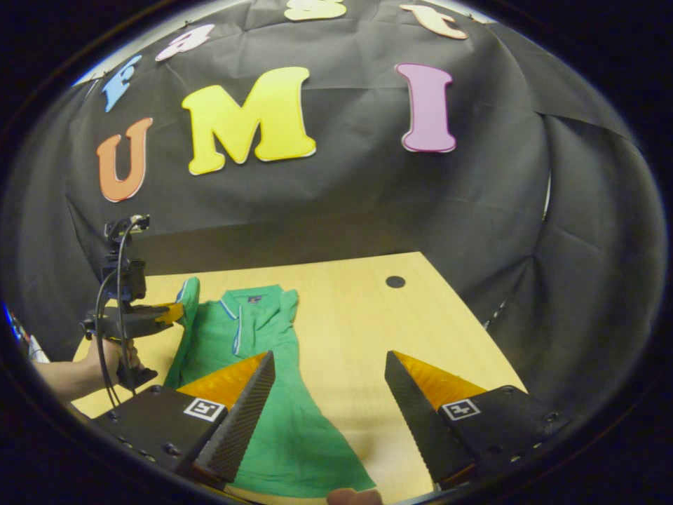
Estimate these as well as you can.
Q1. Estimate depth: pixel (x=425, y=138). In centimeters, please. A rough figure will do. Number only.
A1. 45

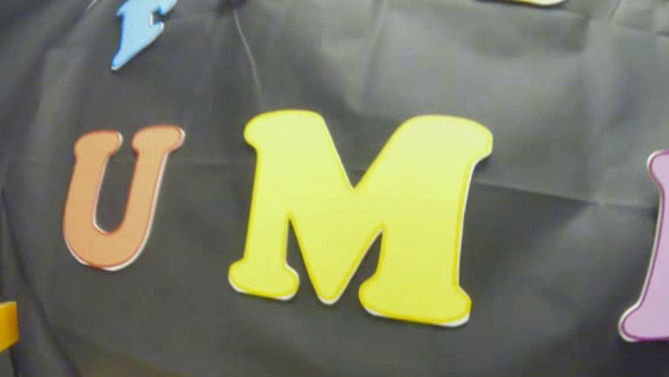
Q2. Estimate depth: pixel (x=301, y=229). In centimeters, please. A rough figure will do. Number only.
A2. 51

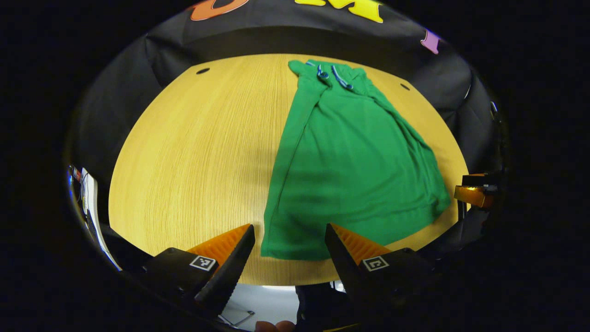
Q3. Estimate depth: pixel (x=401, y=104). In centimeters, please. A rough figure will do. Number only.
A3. 32

